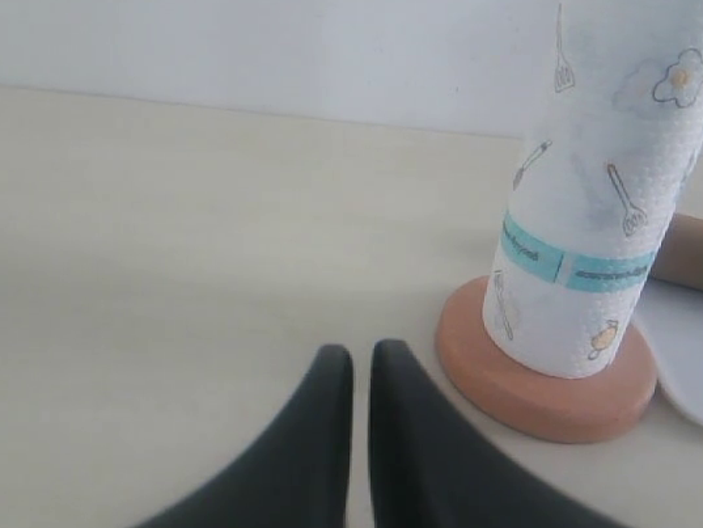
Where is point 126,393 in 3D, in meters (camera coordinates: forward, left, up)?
(0.350, 0.120, -0.069)

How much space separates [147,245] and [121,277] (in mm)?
40

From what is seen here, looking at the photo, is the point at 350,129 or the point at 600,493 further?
the point at 350,129

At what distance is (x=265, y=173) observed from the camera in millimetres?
573

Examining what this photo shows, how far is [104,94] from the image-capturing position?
0.682m

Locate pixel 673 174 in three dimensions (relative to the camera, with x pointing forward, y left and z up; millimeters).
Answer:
(273, -137, 38)

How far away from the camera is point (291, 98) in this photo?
0.680 metres

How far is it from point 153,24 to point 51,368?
15.94 inches

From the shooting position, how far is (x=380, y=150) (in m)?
0.640

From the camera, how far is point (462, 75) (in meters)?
0.661

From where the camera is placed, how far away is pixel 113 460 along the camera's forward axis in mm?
315

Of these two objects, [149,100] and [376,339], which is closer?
[376,339]

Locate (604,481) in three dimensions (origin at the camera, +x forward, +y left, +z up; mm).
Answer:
(331, -128, -110)

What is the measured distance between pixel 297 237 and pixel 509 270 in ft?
0.653

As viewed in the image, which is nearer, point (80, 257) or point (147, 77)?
point (80, 257)

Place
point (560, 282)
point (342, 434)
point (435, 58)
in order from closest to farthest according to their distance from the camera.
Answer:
point (342, 434) < point (560, 282) < point (435, 58)

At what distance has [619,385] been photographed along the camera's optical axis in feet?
1.189

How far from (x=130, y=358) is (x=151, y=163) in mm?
249

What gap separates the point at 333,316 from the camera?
0.418m

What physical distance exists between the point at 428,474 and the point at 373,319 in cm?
34.7

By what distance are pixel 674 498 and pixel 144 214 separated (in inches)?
15.59

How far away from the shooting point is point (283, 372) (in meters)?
0.372

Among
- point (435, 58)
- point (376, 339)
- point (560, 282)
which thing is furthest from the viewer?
point (435, 58)
